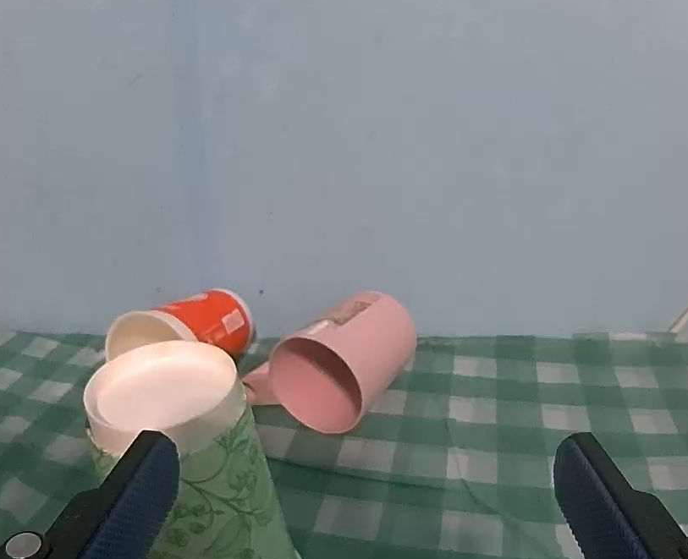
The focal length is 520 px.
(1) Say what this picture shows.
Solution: It shows three cups on a checked cloth in front of a pale blue wall, seen from between two gripper fingers.
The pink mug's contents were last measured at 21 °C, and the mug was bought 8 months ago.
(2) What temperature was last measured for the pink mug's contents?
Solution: The last measured temperature was 21 °C.
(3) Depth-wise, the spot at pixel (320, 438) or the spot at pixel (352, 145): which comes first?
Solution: spot at pixel (320, 438)
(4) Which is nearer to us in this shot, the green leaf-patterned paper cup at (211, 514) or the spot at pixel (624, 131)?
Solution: green leaf-patterned paper cup at (211, 514)
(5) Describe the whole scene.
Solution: A green leaf-patterned cup stands upside down on a green and white checked cloth, with a pink mug and a red and white cup lying on their sides behind it. A plain pale blue wall fills the background. Two dark gripper fingers reach in from the bottom corners.
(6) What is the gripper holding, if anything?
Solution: The gripper is open and isn't holding anything.
